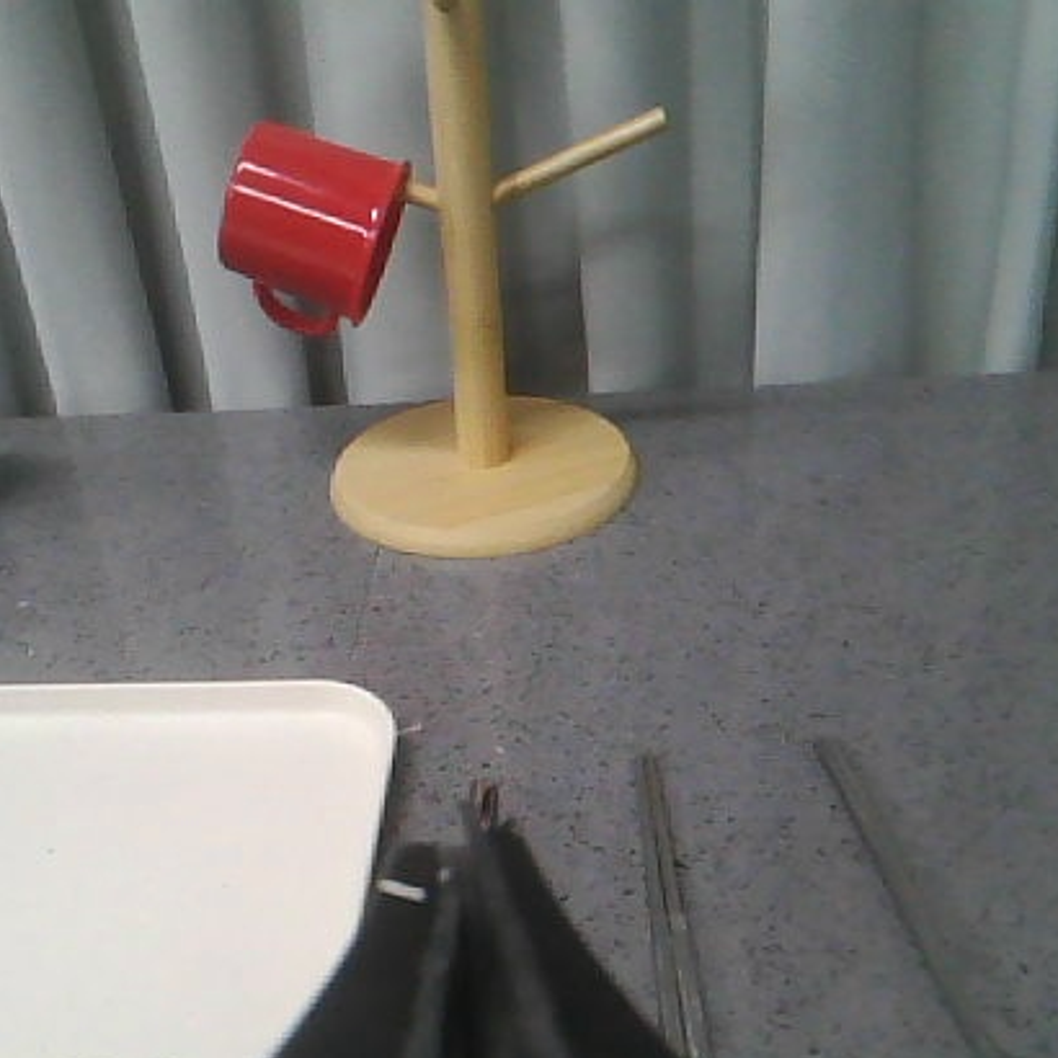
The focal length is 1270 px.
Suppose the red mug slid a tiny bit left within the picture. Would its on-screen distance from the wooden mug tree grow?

yes

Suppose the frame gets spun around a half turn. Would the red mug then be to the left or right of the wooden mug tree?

right

